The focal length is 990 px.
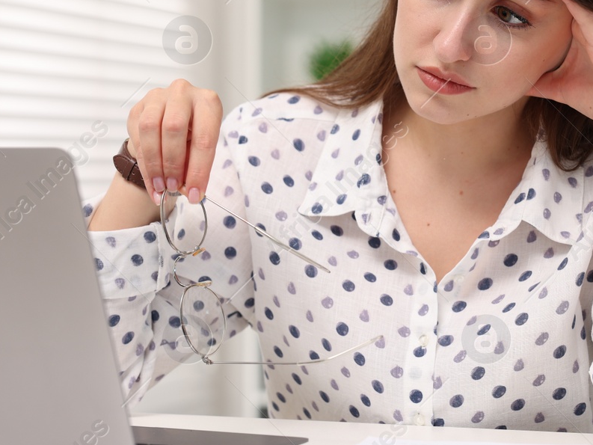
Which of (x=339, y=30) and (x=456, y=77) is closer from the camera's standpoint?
(x=456, y=77)

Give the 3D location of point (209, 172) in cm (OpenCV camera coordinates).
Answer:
(-8, -5, 92)

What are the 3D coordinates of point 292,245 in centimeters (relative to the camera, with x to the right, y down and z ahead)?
(-1, 3, 123)

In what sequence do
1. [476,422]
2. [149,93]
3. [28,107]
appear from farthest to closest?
[28,107] → [476,422] → [149,93]

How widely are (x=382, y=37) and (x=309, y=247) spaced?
1.02 feet

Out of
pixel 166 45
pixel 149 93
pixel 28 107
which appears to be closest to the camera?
pixel 149 93

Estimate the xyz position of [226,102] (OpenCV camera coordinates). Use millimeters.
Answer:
(-205, -356, 2907)

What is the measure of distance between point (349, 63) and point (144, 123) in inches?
20.9

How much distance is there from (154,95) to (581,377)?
0.62 meters

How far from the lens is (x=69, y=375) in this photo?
2.08 feet

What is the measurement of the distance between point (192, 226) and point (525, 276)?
0.41 meters

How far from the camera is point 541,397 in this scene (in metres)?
1.16

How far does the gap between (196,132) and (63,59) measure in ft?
4.68

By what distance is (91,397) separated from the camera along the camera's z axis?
24.8 inches

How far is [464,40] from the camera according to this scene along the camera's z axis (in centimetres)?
106

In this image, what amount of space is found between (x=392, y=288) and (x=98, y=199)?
1.19 ft

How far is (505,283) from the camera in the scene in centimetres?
119

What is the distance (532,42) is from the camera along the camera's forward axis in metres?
1.10

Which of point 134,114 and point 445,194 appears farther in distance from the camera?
point 445,194

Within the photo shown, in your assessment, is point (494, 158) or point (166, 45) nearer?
point (494, 158)

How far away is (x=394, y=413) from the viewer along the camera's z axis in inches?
45.9

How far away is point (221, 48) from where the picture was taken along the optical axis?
9.72 ft

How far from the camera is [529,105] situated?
1316 millimetres
